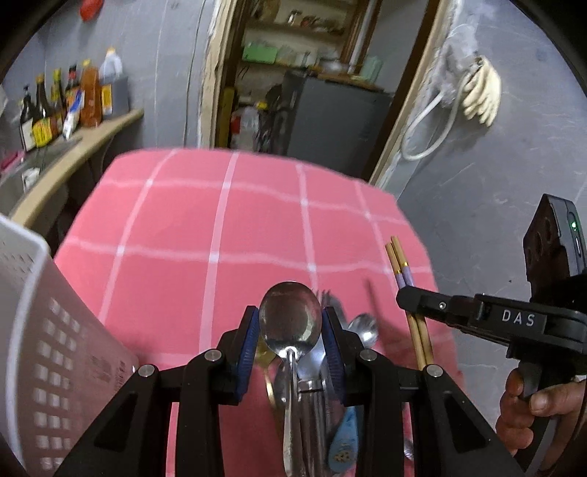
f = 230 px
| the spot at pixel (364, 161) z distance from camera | 118.3 centimetres |
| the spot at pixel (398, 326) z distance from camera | 21.6 centimetres |
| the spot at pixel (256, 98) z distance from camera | 156.9 centimetres |
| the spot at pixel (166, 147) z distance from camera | 64.1 centimetres |
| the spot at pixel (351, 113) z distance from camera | 94.5 centimetres |
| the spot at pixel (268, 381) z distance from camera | 16.0 centimetres |
